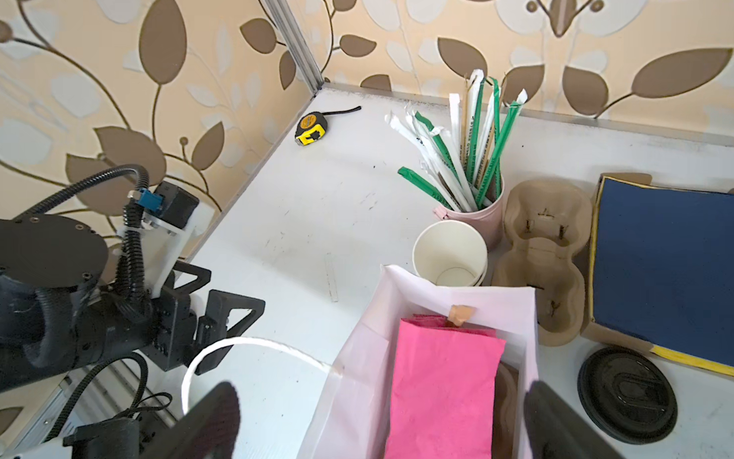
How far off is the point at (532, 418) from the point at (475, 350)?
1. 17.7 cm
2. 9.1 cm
1
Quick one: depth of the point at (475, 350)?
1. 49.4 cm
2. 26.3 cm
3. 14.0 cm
2
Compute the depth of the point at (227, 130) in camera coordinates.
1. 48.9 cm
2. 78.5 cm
2
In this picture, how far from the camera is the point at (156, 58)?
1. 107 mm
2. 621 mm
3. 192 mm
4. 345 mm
2
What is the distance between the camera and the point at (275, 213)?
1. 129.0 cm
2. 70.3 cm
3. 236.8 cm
2
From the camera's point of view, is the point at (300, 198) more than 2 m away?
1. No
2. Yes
1
